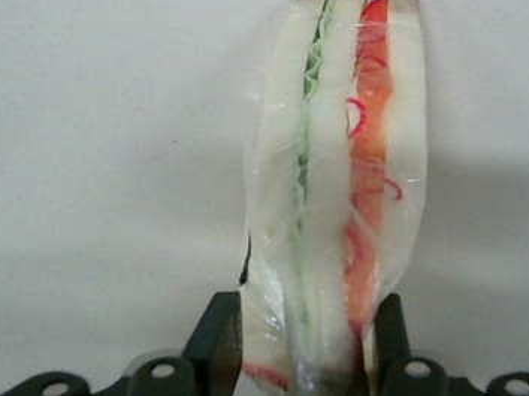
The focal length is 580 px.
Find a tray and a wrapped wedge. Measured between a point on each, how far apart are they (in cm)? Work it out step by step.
Tray: at (51, 69), depth ≈ 22.1 cm
Wrapped wedge: at (336, 218), depth ≈ 15.2 cm
Gap across the image ≈ 12.1 cm
Depth gap = 22.1 - 15.2 = 6.9 cm
Straight-line distance = √(gap across the image² + depth gap²) = √(12.1² + 6.9²) = 13.9 cm
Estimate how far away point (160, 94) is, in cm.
22.3
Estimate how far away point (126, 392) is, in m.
0.117
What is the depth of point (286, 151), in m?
0.158
